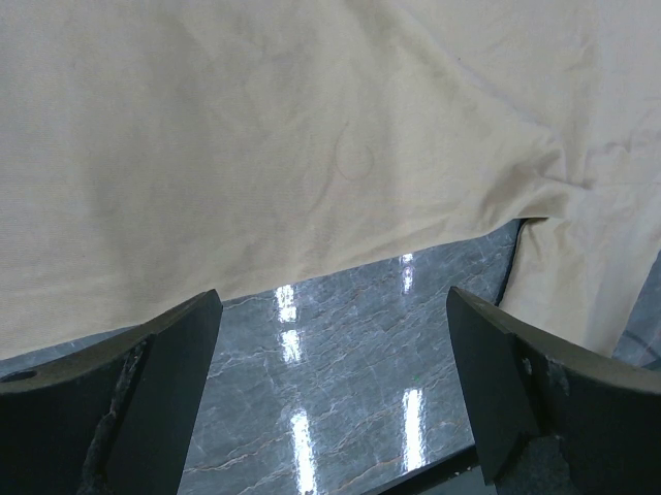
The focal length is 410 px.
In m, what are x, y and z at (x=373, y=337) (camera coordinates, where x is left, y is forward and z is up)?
(-0.023, 0.254, -0.056)

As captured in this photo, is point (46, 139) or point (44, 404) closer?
point (44, 404)

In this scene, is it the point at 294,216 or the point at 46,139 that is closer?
the point at 46,139

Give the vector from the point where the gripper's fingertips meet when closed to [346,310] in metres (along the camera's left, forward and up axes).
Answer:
(-0.008, 0.092, -0.018)

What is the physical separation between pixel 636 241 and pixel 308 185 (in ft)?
1.030

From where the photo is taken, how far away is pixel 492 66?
0.801 feet

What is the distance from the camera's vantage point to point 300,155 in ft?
0.681

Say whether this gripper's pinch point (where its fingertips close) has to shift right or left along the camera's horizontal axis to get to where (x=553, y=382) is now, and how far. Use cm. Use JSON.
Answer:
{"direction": "right", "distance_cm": 4.3}

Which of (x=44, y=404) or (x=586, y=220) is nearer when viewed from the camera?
(x=44, y=404)

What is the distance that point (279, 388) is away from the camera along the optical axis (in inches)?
9.22

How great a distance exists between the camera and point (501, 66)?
24.7 cm

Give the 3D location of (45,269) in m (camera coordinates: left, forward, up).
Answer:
(0.125, 0.172, -0.009)

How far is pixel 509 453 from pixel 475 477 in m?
0.281

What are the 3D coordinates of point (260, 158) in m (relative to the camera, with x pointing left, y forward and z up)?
(0.037, 0.200, 0.045)

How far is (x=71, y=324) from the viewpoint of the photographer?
181 millimetres

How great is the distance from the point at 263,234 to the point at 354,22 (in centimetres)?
11.7

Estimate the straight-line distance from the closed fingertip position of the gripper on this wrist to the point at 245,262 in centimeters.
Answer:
7.5

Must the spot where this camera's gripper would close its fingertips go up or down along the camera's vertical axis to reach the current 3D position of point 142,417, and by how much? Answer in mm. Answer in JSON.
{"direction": "down", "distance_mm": 20}

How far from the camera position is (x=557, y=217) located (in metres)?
0.299

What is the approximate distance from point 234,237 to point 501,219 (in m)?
0.177

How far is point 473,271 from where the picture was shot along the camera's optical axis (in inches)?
10.94

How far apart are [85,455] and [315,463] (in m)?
0.215

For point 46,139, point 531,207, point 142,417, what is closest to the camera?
point 142,417

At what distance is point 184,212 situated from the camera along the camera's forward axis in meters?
0.190

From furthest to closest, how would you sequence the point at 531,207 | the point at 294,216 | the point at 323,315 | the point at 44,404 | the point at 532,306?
the point at 532,306 → the point at 531,207 → the point at 323,315 → the point at 294,216 → the point at 44,404

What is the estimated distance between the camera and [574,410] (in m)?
0.070

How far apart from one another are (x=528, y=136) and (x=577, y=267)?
0.412 ft
